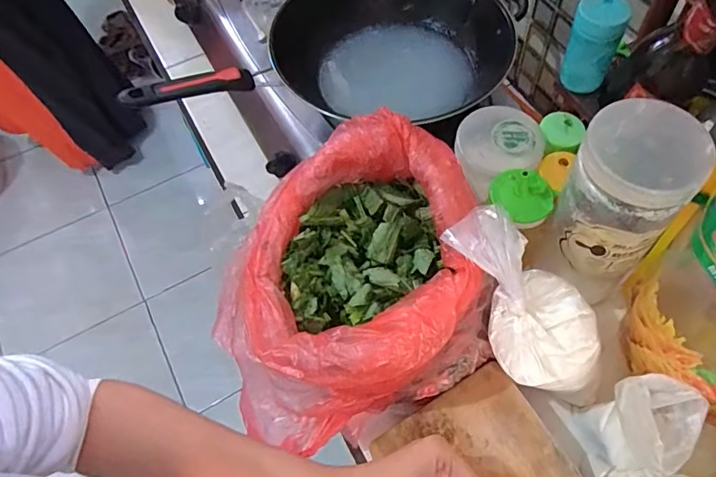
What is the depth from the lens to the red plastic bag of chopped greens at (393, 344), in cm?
43.5
